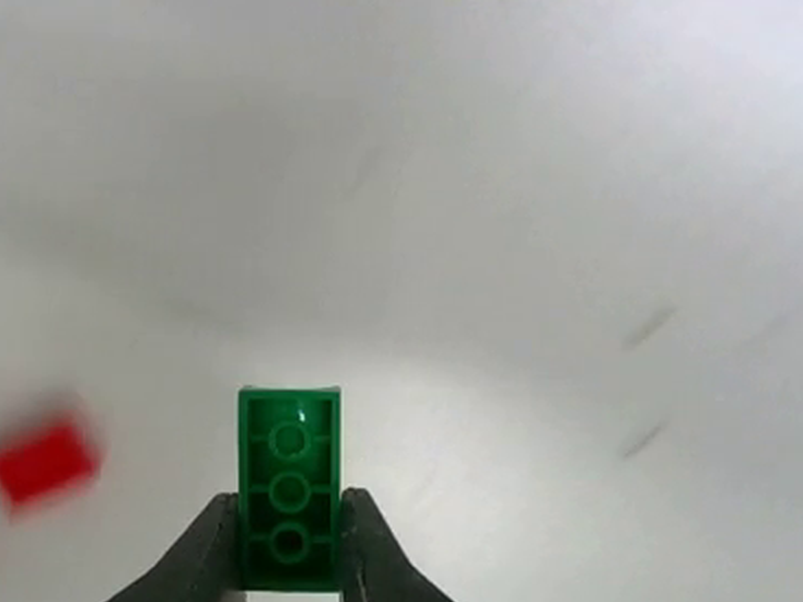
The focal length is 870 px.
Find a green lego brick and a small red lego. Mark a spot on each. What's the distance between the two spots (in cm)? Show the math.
Green lego brick: pixel (289, 425), depth ≈ 13.4 cm
Small red lego: pixel (51, 458), depth ≈ 20.0 cm
Gap across the image ≈ 5.9 cm
Depth gap = 20.0 − 13.4 = 6.6 cm
Total distance = √(gap across the image² + depth gap²) = √(5.9² + 6.6²) = 8.9 cm
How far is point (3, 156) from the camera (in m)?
0.180
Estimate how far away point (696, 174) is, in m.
0.171
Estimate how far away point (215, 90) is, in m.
0.172
